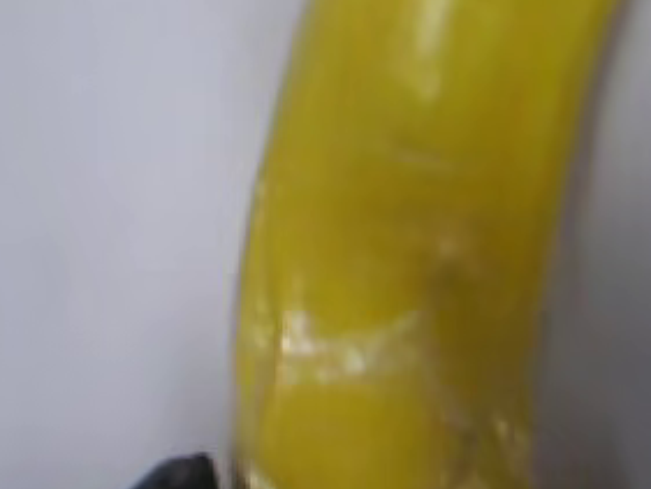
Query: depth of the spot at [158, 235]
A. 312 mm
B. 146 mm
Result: B
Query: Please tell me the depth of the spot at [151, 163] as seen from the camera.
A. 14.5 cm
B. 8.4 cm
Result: A
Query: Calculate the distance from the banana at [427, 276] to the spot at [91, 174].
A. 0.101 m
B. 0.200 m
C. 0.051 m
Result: C
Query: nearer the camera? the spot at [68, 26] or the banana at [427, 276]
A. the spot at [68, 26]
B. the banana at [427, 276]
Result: B
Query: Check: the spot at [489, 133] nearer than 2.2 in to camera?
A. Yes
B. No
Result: B
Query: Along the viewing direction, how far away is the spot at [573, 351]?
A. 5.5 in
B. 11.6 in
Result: A
